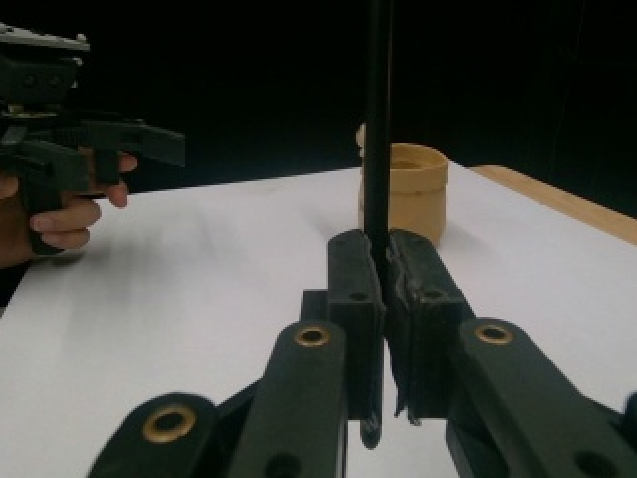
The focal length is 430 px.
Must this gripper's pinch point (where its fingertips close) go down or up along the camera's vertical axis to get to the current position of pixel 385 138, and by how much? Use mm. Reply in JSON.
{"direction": "up", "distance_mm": 26}

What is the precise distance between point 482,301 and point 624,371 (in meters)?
0.09

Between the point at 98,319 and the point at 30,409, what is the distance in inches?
3.03

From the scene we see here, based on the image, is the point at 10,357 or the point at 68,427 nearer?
the point at 68,427

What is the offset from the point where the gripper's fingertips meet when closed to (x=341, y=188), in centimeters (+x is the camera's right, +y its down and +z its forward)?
(1.4, -6.8, 41.2)

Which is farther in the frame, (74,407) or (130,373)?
(130,373)

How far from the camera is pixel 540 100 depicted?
131.6cm

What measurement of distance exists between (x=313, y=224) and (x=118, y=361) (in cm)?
22.2

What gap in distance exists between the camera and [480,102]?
126.8 centimetres

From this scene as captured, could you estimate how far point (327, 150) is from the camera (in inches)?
40.07

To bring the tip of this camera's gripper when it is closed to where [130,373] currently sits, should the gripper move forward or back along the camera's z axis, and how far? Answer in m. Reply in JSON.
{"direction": "forward", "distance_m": 0.139}

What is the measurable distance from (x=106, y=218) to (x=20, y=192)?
0.12 m

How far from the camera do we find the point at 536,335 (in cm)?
26.9

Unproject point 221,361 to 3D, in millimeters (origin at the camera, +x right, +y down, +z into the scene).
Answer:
(-56, 72, 258)

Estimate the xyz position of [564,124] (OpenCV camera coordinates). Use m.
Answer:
(0.789, -0.367, 1.345)

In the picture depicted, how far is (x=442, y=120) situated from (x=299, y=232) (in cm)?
98.4

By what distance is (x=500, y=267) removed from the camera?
345 mm

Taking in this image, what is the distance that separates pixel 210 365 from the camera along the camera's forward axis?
0.26 m

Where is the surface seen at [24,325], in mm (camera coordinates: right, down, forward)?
(-196, 58, 296)

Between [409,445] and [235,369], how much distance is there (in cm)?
10.5

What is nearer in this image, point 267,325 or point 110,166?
point 267,325

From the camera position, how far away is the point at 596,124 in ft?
4.20

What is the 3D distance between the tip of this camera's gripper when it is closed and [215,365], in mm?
175

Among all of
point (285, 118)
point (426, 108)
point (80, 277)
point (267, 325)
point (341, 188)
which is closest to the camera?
point (267, 325)

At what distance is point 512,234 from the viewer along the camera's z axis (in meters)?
0.40

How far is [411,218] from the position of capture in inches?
13.80

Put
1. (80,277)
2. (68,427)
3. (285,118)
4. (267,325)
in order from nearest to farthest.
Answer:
(68,427), (267,325), (80,277), (285,118)
